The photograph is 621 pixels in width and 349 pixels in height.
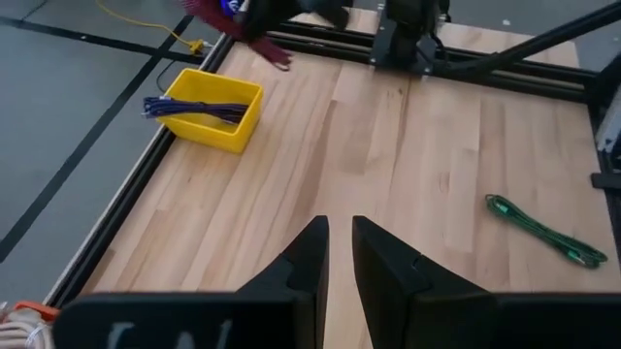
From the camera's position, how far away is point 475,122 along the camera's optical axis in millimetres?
577

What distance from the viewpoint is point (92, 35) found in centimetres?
205.4

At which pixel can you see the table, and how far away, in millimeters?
(426, 145), 551 millimeters

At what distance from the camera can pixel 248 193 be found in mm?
508

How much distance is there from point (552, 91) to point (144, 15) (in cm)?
246.6

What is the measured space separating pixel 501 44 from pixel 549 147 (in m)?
0.275

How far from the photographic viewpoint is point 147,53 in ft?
6.428

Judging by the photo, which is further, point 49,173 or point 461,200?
point 49,173

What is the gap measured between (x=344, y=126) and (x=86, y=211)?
1.389 metres

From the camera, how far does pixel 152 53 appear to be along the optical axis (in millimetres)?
1961

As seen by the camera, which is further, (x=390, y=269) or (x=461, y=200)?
(x=461, y=200)

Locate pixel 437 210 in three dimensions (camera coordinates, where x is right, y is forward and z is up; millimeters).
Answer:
(194, 490, -52)

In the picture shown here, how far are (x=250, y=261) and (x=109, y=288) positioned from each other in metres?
0.199

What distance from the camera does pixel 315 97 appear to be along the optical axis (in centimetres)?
61.1

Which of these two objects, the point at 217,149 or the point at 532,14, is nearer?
the point at 217,149

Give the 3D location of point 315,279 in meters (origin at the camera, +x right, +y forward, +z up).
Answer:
(0.001, 0.063, -0.021)

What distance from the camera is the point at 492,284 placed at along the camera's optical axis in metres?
0.434

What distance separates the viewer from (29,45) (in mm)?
2000
